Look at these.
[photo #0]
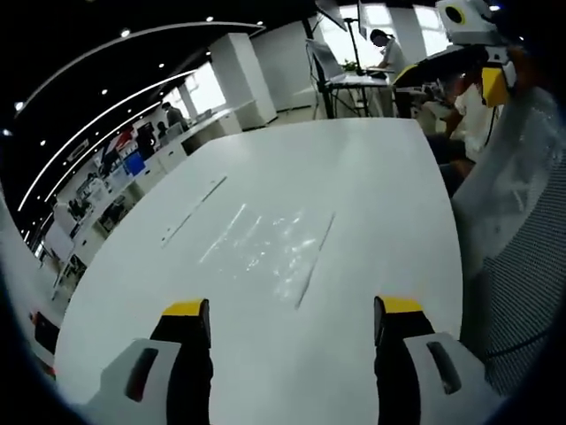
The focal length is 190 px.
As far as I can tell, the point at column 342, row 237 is 27 centimetres from the camera.
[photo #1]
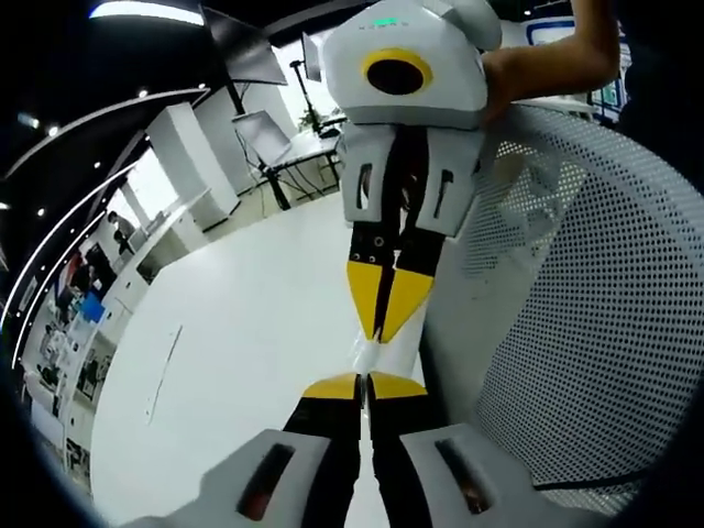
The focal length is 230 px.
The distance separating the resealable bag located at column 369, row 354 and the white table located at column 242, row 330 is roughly 35 centimetres.
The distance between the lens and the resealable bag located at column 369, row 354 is 14 centimetres.
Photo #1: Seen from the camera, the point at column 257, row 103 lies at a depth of 343 centimetres.
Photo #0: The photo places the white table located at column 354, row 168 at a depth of 39 centimetres.
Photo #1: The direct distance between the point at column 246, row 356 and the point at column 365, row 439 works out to 25 centimetres.
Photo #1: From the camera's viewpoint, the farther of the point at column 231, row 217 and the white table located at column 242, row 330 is the point at column 231, row 217.
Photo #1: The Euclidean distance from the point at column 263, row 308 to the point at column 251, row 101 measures 484 centimetres.
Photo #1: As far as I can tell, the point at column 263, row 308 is 43 centimetres from the camera.
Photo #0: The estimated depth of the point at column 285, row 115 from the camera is 452 centimetres.
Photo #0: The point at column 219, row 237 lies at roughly 35 centimetres from the camera.
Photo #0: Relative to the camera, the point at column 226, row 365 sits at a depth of 17 centimetres.
